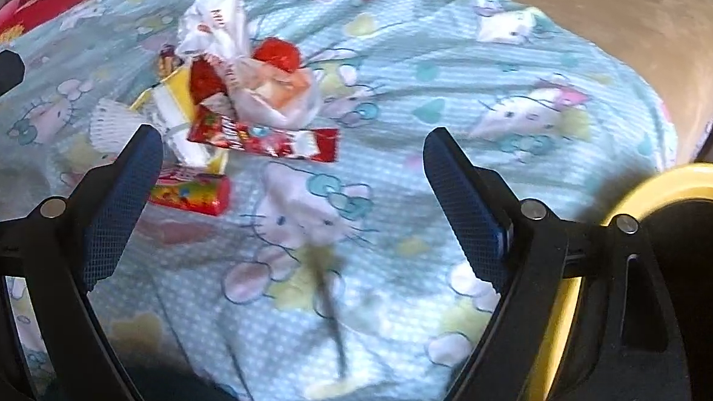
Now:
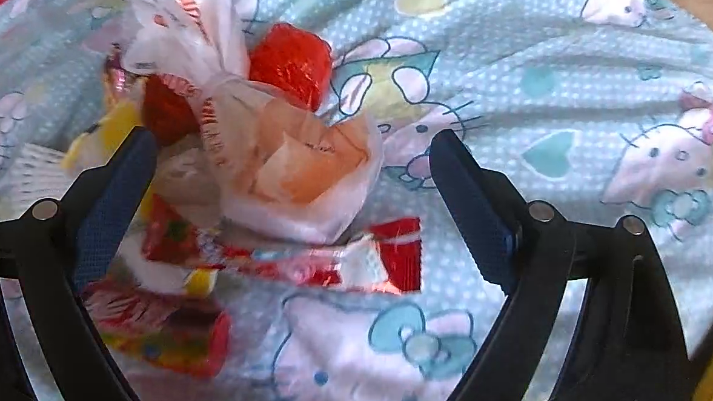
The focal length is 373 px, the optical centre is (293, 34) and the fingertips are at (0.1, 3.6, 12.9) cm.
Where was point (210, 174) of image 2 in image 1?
[228, 101]
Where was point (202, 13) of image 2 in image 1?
[228, 25]
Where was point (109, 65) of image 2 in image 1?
[164, 55]
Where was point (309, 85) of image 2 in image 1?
[286, 67]
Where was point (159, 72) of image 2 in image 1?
[201, 54]
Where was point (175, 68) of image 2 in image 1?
[212, 50]
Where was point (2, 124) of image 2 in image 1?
[68, 96]
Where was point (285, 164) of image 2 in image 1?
[267, 90]
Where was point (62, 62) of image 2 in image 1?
[120, 57]
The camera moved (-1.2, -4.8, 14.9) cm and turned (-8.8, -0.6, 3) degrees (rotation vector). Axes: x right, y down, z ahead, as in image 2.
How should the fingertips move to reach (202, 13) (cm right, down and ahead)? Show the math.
Same point in image 1: (228, 25)
Lens distortion: small
Without the rotation = (228, 25) rotated by (8.8, 0.6, -3) degrees = (229, -30)
Parallax in y = -30 − 13 = -43 px
Pixels from centre = -30 − 34 = -64 px
Depth = (focal length × move down − pixels from centre × move ahead) ÷ parallax = (373 × (-4.8) − (-64) × 14.9) ÷ (-43) = (-1790.4 − (-953.6)) ÷ (-43) = -836.8 ÷ (-43) = 19.5 cm
Right of the camera ≈ -4.9 cm
Down from the camera ≈ -1.1 cm
Offset = (right, down, depth) − fingertips = (-4.9, -1.1, 19.5) − (0.1, 3.6, 12.9) = (-5.0, -4.7, 6.6) cm
Between the fingers? no
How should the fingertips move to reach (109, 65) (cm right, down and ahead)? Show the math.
Same point in image 1: (164, 55)
Lens distortion: noticeable, but triangulation still works here
Without the rotation = (164, 55) rotated by (8.8, 0.6, -3) degrees = (168, 4)
Parallax in y = 4 − 65 = -61 px
Pixels from centre = 4 − 34 = -30 px
Depth = (focal length × move down − pixels from centre × move ahead) ÷ parallax = (373 × (-4.8) − (-30) × 14.9) ÷ (-61) = (-1790.4 − (-447)) ÷ (-61) = -1343.4 ÷ (-61) = 22.0 cm
Right of the camera ≈ -11.9 cm
Down from the camera ≈ 2.0 cm
Offset = (right, down, depth) − fingertips = (-11.9, 2.0, 22.0) − (0.1, 3.6, 12.9) = (-12.0, -1.6, 9.1) cm
Between the fingers? no
